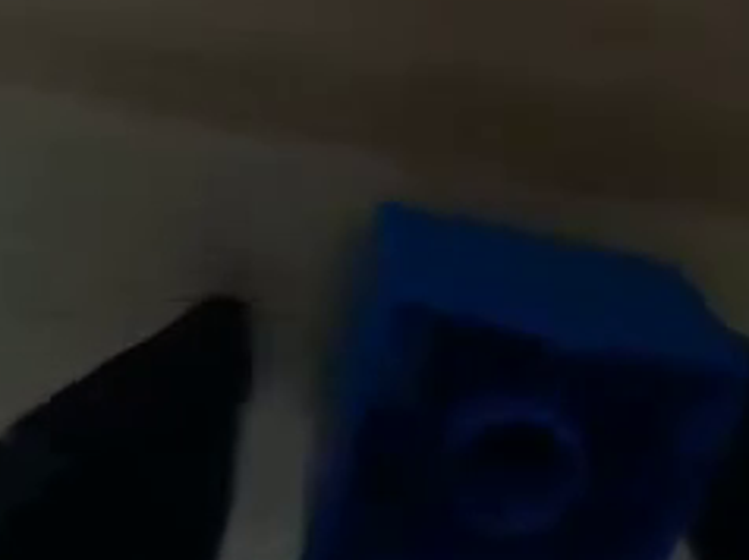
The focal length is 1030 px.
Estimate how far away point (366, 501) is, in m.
0.09
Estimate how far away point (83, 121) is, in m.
0.09
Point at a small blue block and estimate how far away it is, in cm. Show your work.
Location: (546, 369)
Edges: (334, 395), (710, 475)
Span in pixels = sqrt((710 - 334)**2 + (475 - 395)**2) = 384 px
True span ~ 3.2 cm
Distance from the camera = focal length * true span / span in pixels = 1030 * 3.2 / 384 = 8.6 cm
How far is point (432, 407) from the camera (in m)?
0.08
